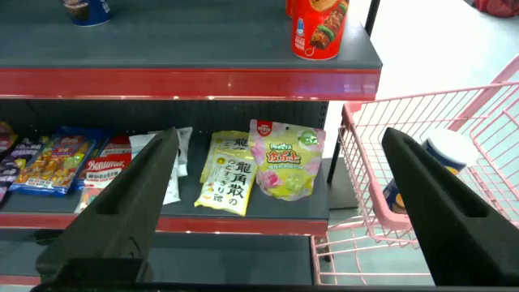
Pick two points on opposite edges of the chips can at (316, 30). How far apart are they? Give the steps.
Physical size ≈ 6.1 cm
Endpoints: (293, 30), (343, 30)
Size in the image = 343 - 293 = 50 px
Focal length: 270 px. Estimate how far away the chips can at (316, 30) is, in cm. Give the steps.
Distance from the camera = focal length × physical size / size in the image = 270 × 6.1 / 50 = 32.9 cm
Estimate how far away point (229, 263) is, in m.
0.96
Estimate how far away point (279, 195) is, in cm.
66.9
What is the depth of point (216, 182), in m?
0.69
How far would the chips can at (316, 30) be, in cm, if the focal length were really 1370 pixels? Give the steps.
Distance from the camera = focal length × physical size / size in the image = 1370 × 6.1 / 50 = 167.1 cm
